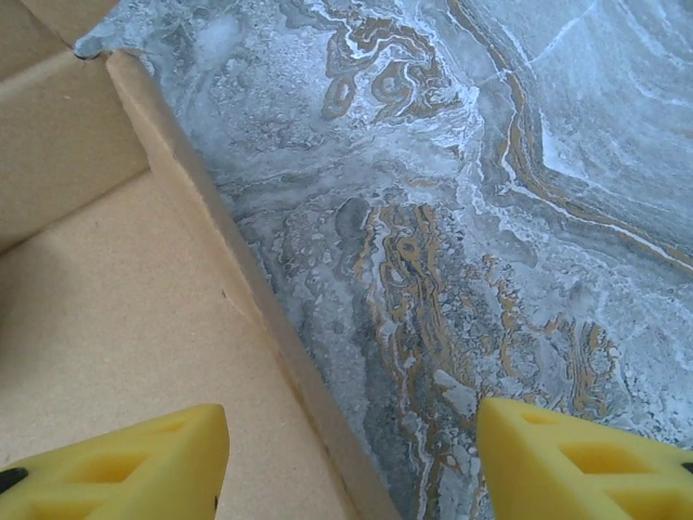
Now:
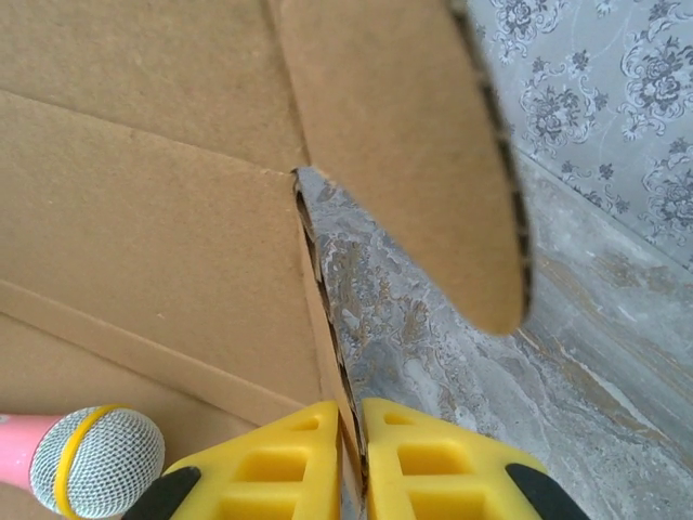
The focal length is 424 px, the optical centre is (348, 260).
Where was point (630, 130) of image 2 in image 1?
out of view
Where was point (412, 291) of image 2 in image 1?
[570, 304]
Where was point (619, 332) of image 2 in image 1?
out of view
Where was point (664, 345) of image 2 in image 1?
out of view
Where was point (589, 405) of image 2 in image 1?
out of view
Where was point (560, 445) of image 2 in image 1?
out of view
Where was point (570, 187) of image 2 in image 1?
out of view
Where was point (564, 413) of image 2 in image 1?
out of view
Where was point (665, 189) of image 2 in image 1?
out of view
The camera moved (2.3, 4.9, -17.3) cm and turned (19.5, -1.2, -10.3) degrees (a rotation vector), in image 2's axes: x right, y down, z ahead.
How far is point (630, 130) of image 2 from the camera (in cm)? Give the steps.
Match in image 1: out of view, so can't triangulate
Estimated depth ≈ 29.7 cm
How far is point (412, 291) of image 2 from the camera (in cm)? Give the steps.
Match in image 1: (570, 304)
Lens distortion: small
Corrected for the turn = (570, 304) rotated by (-19.5, 1.2, 10.3) degrees = (582, 510)
Shift in y = 510 - 291 = 219 px
Pixels from centre = 510 - 260 = 250 px
Depth = (focal length × move down - pixels from centre × move ahead) / shift = (424 × 4.9 - 250 × (-17.3)) / 219 = (2077.6 - (-4325)) / 219 = 6402.6 / 219 = 29.2 cm
